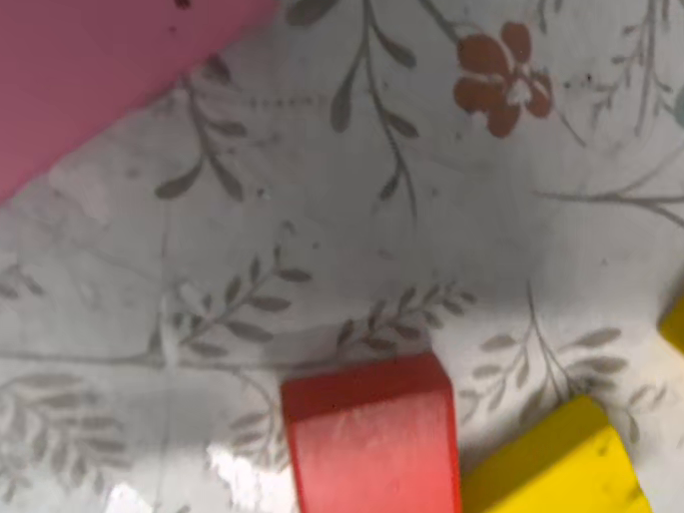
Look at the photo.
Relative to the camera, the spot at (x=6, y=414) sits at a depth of 12.1 centimeters.
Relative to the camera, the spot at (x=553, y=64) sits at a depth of 11.8 centimeters.
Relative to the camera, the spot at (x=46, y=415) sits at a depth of 12.2 centimeters.
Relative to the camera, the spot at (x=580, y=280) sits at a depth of 13.0 centimeters.
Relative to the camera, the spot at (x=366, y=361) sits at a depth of 12.9 centimeters.
